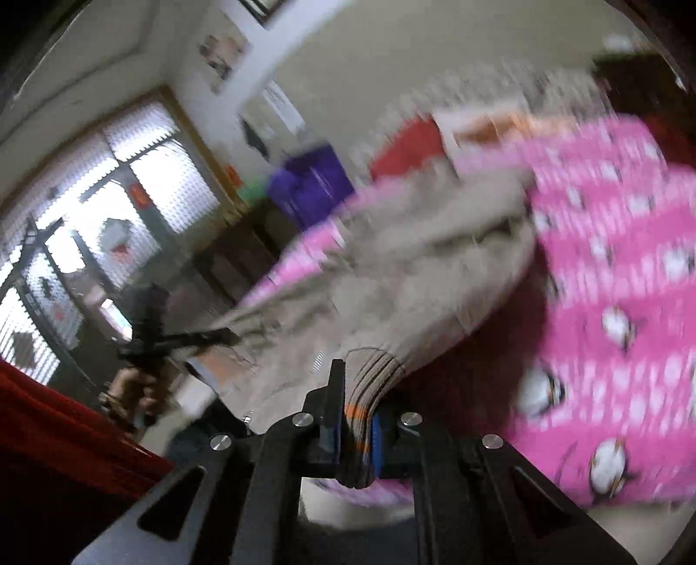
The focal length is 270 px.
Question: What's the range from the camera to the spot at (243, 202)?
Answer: 215 cm.

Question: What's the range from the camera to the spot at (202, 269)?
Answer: 239 cm.

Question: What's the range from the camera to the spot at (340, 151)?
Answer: 148 cm.

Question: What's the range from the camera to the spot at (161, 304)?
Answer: 35 cm.

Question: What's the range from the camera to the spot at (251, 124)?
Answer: 185 cm.

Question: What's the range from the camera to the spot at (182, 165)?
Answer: 220 cm.

